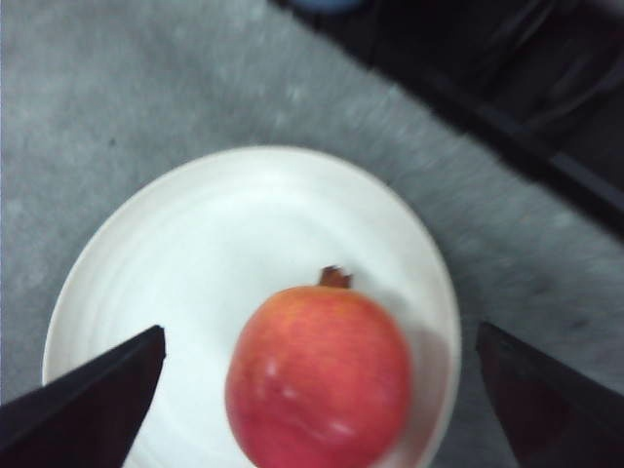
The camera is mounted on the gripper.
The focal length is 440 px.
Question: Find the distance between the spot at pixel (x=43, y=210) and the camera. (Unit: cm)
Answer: About 27.4 cm.

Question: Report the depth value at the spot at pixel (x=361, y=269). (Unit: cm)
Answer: About 23.9 cm.

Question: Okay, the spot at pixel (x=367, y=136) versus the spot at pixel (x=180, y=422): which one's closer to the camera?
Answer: The spot at pixel (x=180, y=422).

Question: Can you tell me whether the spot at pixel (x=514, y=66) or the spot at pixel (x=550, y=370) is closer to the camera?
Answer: The spot at pixel (x=550, y=370).

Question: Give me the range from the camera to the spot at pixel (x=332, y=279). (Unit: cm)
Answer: About 21.9 cm.

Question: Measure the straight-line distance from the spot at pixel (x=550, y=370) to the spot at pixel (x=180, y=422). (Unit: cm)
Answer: About 18.3 cm.

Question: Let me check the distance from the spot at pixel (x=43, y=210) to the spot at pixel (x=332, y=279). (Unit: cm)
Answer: About 19.0 cm.

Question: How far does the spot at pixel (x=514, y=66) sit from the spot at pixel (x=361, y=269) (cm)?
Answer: About 14.5 cm.

